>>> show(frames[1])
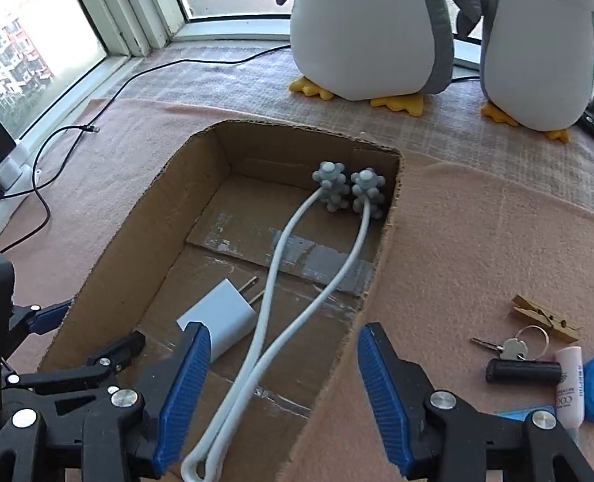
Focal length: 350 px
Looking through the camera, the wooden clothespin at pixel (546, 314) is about 195 millimetres away.
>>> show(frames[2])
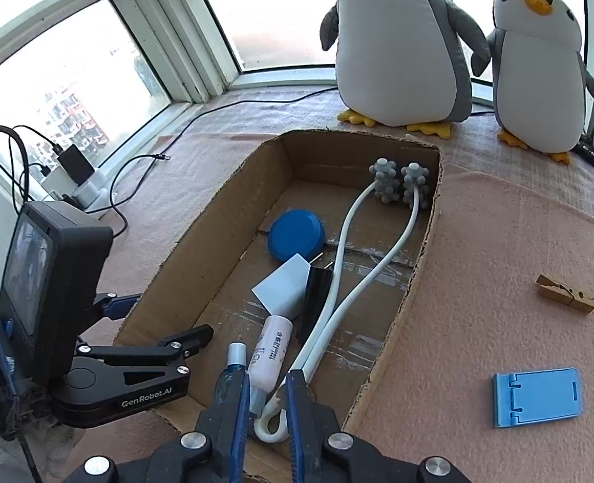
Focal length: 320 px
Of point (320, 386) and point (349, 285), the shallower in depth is point (320, 386).
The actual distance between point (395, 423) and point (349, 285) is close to 108 millimetres.
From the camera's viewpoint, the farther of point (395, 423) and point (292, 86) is point (292, 86).
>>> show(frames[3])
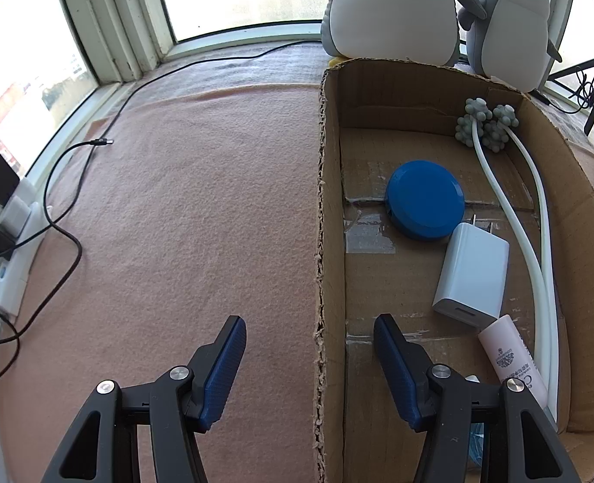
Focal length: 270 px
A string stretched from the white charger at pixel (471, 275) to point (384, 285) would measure 47 millimetres.
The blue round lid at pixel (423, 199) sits 139 millimetres from the camera.
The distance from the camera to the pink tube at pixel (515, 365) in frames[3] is 81 millimetres.
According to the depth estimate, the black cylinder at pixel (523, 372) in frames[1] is 178 millimetres from the camera.
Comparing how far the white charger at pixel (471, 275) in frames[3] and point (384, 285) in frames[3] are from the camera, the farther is point (384, 285) in frames[3].
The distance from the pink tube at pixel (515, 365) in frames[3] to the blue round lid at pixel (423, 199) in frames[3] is 101 millimetres.
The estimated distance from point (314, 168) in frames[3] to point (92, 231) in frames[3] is 194 millimetres.
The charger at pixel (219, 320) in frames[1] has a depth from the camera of 220 millimetres.
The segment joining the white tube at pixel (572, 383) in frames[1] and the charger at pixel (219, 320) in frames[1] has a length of 236 millimetres.
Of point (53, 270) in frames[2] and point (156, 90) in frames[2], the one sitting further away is point (156, 90) in frames[2].
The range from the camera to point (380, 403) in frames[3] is 104 millimetres.
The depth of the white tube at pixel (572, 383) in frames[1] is 161 millimetres.
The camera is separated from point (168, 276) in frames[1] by 273 millimetres.
